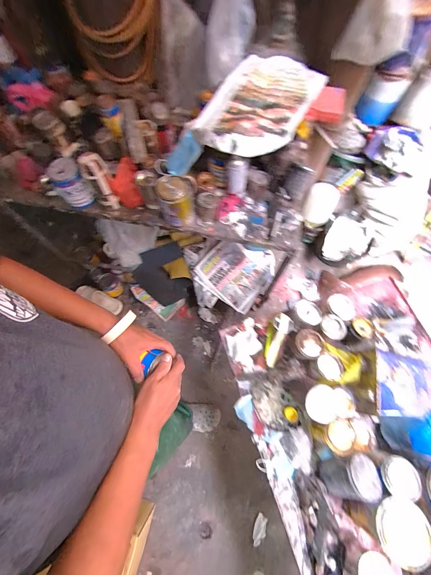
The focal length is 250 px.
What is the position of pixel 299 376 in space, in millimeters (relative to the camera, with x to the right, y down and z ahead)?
(224, 238, 670)

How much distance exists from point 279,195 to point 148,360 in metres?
0.65

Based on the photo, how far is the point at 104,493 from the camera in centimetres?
34.5

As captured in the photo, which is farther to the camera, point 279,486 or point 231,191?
point 231,191

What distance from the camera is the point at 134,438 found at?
40.9 cm

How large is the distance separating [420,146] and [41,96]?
64.04 inches

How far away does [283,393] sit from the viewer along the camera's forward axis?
27.23 inches

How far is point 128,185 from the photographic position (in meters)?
0.86

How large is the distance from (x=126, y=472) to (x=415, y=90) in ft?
5.67

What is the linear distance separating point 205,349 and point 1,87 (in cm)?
166.9

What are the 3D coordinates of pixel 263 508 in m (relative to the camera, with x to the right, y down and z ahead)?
(0.221, 1.025, 1.159)

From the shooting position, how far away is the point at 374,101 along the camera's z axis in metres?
1.22

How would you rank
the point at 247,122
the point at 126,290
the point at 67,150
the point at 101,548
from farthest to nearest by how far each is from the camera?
the point at 126,290, the point at 67,150, the point at 247,122, the point at 101,548

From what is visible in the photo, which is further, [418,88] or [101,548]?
[418,88]

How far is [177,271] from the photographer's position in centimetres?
132.7

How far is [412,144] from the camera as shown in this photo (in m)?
1.17

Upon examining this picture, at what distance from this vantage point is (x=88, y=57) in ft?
3.67

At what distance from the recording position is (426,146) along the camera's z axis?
1.19m

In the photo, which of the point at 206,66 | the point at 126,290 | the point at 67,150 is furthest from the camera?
the point at 126,290

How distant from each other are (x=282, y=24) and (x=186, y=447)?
189.3 cm

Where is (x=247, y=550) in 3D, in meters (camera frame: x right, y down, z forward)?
(0.141, 1.175, 1.118)

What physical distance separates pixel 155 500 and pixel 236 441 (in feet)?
1.48

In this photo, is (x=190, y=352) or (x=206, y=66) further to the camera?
(x=190, y=352)
